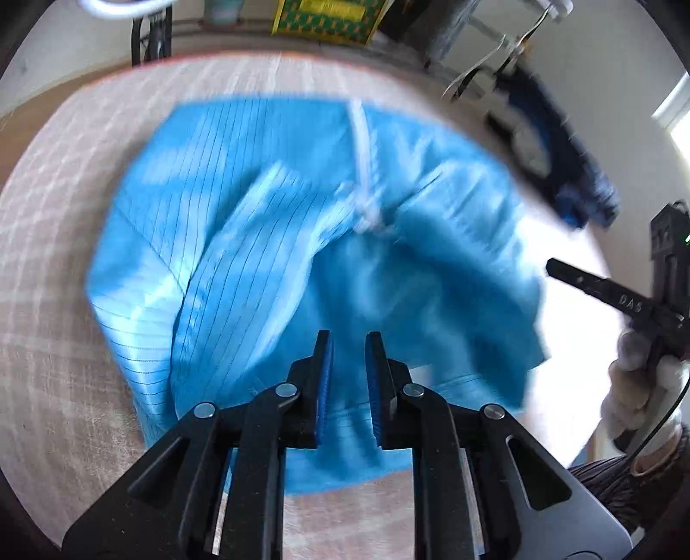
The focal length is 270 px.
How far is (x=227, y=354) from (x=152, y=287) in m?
0.05

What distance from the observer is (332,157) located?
0.16 meters

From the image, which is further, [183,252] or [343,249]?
[343,249]

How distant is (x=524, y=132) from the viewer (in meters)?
0.34

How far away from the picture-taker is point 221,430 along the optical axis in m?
0.06

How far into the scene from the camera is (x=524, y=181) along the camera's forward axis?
0.37 metres

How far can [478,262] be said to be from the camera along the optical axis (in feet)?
0.52

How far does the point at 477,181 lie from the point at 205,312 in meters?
0.21

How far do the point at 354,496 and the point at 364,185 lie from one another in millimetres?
200

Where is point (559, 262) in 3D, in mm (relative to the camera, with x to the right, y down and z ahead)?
(191, -10, 182)

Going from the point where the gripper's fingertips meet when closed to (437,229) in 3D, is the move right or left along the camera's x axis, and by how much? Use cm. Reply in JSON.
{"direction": "right", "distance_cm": 5.9}

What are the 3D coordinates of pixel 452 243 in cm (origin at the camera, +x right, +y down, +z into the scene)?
(6.8, -2.0, 16.0)

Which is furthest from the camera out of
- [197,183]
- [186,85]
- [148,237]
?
[186,85]

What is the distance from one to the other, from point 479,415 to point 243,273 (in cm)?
11.2

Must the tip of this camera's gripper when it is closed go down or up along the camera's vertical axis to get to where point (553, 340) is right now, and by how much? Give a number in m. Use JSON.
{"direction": "down", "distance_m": 0.038}

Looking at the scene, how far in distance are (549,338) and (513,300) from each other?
138mm

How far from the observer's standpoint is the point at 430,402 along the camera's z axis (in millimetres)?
70

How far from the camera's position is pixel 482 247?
0.17 meters

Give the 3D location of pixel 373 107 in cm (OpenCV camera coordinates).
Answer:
(2.2, -13.7, 18.8)

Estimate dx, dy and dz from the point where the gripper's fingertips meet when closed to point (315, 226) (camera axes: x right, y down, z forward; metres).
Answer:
(-0.016, -0.059, 0.003)

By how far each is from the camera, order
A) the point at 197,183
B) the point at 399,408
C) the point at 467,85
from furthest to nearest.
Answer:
the point at 467,85 > the point at 197,183 > the point at 399,408

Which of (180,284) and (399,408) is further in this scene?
(180,284)

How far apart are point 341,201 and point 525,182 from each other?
0.40 m

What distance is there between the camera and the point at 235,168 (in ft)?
0.46

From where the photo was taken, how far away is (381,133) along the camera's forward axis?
6.95 inches

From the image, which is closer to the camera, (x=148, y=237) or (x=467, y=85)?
(x=148, y=237)

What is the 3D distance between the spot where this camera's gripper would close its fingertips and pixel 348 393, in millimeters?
26
